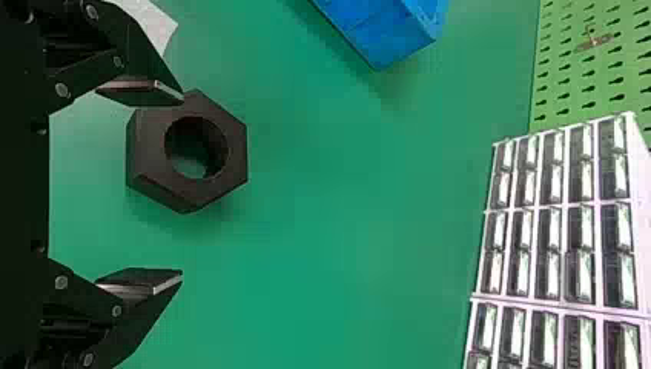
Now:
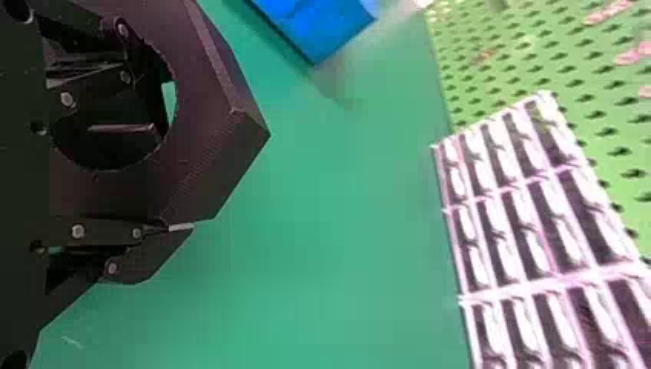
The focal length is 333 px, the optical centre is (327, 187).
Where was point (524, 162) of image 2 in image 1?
[574, 184]
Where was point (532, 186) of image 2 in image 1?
[572, 211]
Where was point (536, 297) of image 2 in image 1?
[536, 314]
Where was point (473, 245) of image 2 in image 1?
[498, 251]
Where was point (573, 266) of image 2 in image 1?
[580, 297]
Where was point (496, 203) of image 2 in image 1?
[533, 219]
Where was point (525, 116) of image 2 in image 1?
[595, 136]
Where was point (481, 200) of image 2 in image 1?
[520, 212]
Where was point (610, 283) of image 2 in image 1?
[606, 323]
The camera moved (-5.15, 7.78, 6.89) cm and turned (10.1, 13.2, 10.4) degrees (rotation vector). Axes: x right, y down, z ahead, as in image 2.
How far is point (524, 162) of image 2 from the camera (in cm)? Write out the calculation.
Same point in image 1: (574, 184)
Lens distortion: small
Corrected for the turn = (574, 184) rotated by (-10.1, -13.2, -10.4) degrees = (473, 207)
Shift in x = 473 - 524 = -51 px
Pixels from centre = 473 - 327 = 146 px
Depth = (focal length * move right - pixels from centre * move ahead) / shift = (333 * (-5.15) - 146 * 6.89) / (-51) = (-1714.95 - 1005.94) / (-51) = -2720.89 / (-51) = 53.4 cm
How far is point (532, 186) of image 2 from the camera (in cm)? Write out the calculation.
Same point in image 1: (572, 211)
Lens distortion: small
Corrected for the turn = (572, 211) rotated by (-10.1, -13.2, -10.4) degrees = (478, 231)
Shift in x = 478 - 532 = -54 px
Pixels from centre = 478 - 327 = 151 px
Depth = (focal length * move right - pixels from centre * move ahead) / shift = (333 * (-5.15) - 151 * 6.89) / (-54) = (-1714.95 - 1040.39) / (-54) = -2755.34 / (-54) = 51.0 cm
